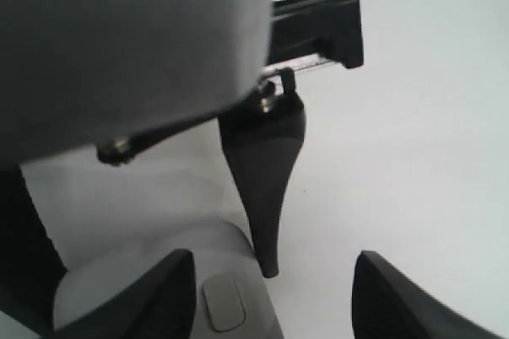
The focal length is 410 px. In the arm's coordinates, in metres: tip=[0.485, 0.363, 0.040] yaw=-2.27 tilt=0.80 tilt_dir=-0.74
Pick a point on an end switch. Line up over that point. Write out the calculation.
End switch: pixel (224, 304)
Going straight down, the gripper lands at: (269, 315)
Gap right in the image ≈ -0.015 m
Gap up in the image ≈ 0.003 m
Image right, in the arm's axes = (cos(yaw), sin(yaw)) = (cos(-2.27), sin(-2.27)) = (-0.644, -0.765)
Image up, in the arm's axes = (-sin(yaw), cos(yaw)) = (0.765, -0.644)
Move = gap right · image right + gap up · image up = -0.015 · (-0.644, -0.765) + 0.003 · (0.765, -0.644) = (0.012, 0.010) m
New position = tip + move = (0.485, 0.363) + (0.012, 0.010) = (0.497, 0.373) m
Distance to move = √(0.012² + 0.010²) = 0.016 m
Lined up to begin with (within 0.02 m)? 0.016 < 0.02, so yes
